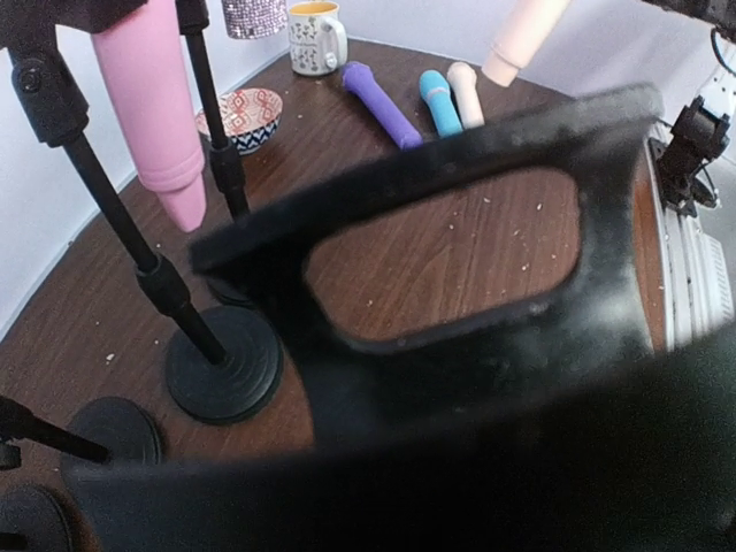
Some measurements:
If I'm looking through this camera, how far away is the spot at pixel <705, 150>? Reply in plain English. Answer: That's 407 millimeters.
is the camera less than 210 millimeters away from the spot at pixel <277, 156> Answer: no
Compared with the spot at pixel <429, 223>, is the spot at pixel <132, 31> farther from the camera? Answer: no
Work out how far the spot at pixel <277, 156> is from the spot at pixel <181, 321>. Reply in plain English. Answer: Somewhere around 308 millimeters.
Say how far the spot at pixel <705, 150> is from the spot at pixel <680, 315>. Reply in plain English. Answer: It comes to 272 millimeters.
